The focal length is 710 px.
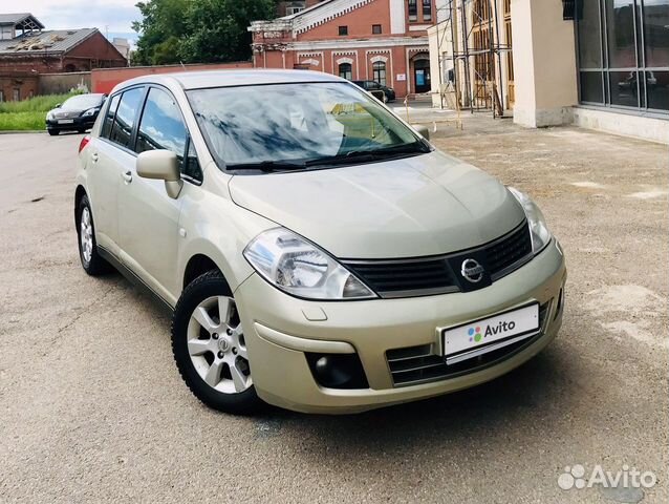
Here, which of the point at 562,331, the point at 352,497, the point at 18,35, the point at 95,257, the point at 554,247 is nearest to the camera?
the point at 352,497

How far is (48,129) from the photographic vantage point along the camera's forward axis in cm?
2617

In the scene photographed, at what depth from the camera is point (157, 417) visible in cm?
343

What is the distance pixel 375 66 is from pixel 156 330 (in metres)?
51.4

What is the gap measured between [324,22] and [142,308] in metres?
50.2

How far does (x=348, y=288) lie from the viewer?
9.35ft

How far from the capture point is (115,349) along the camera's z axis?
4367 mm

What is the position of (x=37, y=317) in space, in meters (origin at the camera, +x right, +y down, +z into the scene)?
(-2.12, 0.47, 5.06)

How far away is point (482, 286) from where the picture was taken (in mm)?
2971

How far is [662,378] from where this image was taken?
3.55 metres

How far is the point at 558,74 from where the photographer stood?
15680 millimetres

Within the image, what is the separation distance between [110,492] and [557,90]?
14910 millimetres

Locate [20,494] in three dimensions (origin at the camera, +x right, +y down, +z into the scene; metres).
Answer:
(-1.26, 0.97, 2.84)

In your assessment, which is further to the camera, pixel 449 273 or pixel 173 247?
pixel 173 247

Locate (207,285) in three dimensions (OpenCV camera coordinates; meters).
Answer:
(-0.59, 0.15, 3.30)

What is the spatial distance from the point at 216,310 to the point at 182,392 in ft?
1.97

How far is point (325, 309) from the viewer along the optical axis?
9.20ft

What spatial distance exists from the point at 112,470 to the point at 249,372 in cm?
70

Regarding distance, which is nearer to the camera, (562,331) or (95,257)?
(562,331)

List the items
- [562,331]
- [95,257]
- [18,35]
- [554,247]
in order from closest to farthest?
1. [554,247]
2. [562,331]
3. [95,257]
4. [18,35]

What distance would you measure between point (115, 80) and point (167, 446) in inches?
2181

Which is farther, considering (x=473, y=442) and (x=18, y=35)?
(x=18, y=35)

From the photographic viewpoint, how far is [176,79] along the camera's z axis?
440 centimetres
